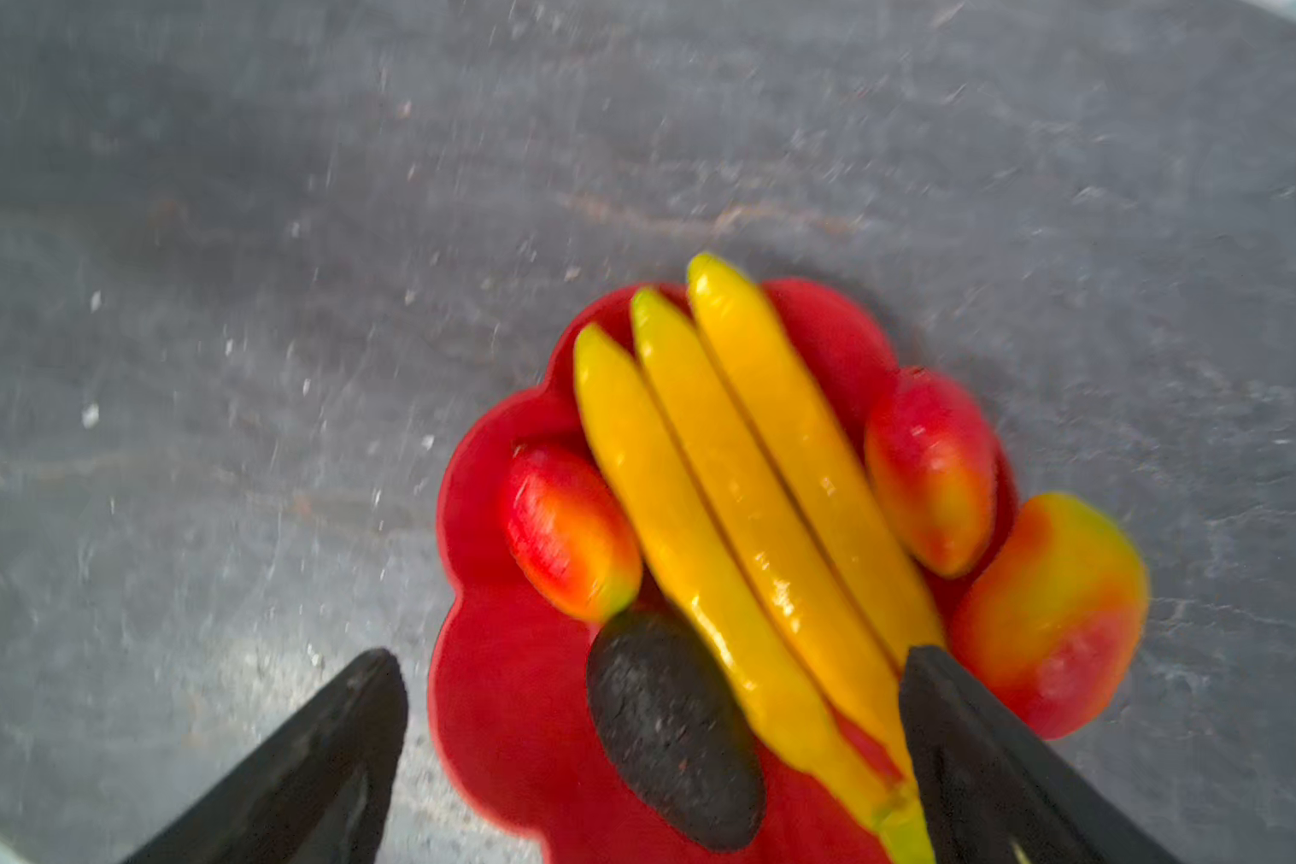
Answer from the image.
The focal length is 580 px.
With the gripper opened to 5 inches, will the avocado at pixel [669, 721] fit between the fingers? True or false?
true
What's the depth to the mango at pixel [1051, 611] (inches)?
around 8 inches
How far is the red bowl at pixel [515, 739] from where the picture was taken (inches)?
around 9 inches
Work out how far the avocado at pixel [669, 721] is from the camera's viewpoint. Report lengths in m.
around 0.22 metres
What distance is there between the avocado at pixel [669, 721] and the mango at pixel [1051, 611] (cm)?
around 14 centimetres
